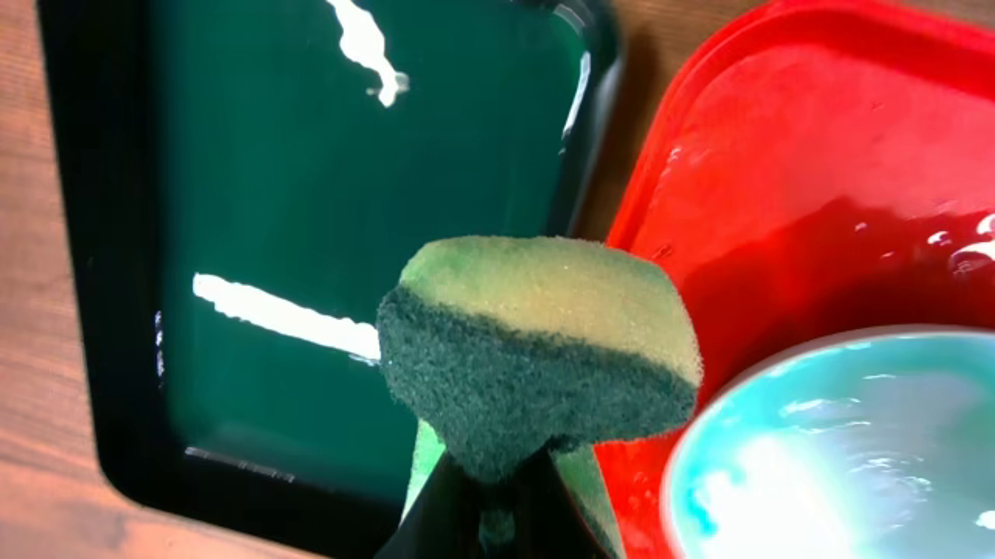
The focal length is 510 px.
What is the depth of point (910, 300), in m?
0.202
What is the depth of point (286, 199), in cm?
21.7
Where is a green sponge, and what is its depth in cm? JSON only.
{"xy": [540, 357], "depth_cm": 7.0}
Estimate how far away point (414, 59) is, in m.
0.188
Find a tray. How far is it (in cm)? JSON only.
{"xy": [806, 210], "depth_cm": 19.3}
